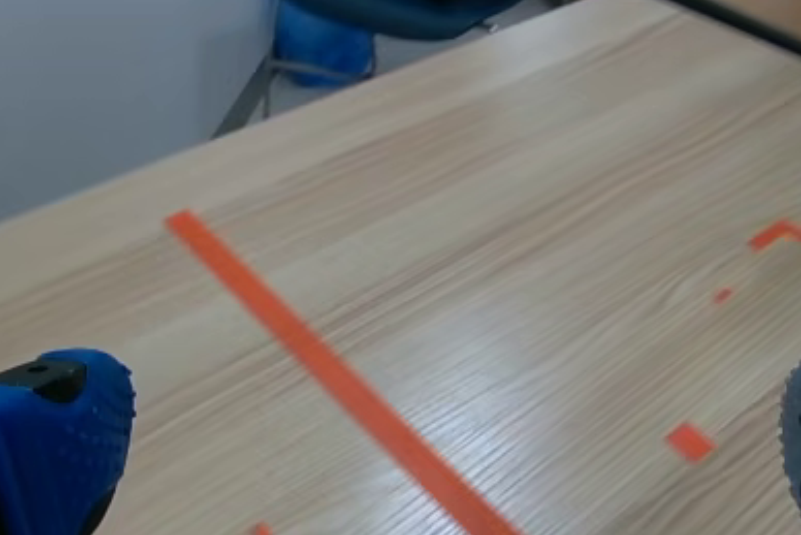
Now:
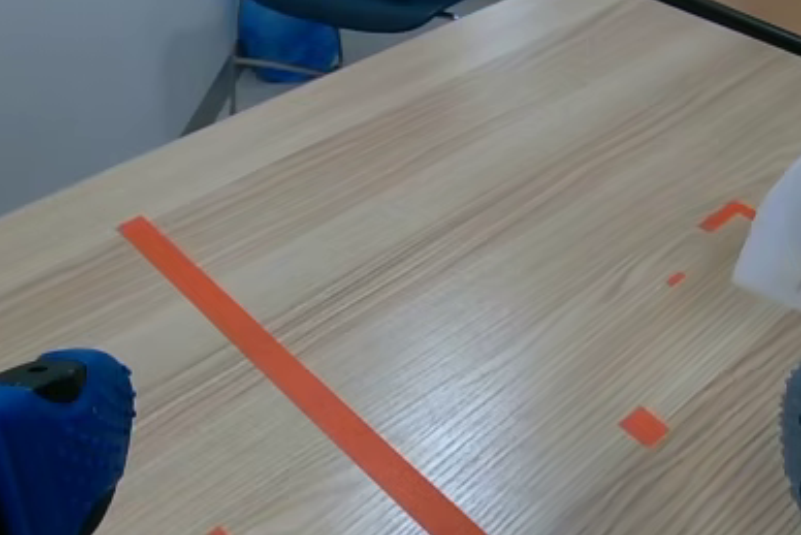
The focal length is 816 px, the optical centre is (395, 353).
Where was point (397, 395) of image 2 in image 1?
[440, 400]
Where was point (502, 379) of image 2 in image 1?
[547, 388]
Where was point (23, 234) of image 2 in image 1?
[70, 223]
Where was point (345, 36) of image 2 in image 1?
[380, 43]
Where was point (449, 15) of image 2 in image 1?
[486, 27]
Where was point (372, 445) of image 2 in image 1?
[415, 448]
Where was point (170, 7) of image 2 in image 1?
[210, 7]
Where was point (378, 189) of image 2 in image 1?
[424, 193]
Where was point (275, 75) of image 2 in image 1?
[309, 79]
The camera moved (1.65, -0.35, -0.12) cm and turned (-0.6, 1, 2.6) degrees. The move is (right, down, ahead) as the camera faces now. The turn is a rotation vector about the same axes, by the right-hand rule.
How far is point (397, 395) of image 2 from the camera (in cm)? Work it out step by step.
Match in image 1: (440, 400)
Lens distortion: small
Corrected for the turn = (440, 400) rotated by (0.6, -1, -2.6) degrees = (428, 390)
Shift in x = 428 − 397 = 31 px
Pixels from centre = 428 − 395 = 33 px
Depth = (focal length × move right − pixels from centre × move ahead) ÷ shift = (816 × 1.65 − 33 × (-0.12)) ÷ 31 = (1346.4 − (-3.96)) ÷ 31 = 1350.36 ÷ 31 = 43.6 cm
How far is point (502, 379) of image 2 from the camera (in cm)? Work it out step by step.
Match in image 1: (547, 388)
Lens distortion: small
Corrected for the turn = (547, 388) rotated by (0.6, -1, -2.6) degrees = (533, 373)
Shift in x = 533 − 502 = 31 px
Pixels from centre = 533 − 395 = 138 px
Depth = (focal length × move right − pixels from centre × move ahead) ÷ shift = (816 × 1.65 − 138 × (-0.12)) ÷ 31 = (1346.4 − (-16.56)) ÷ 31 = 1362.96 ÷ 31 = 44.0 cm
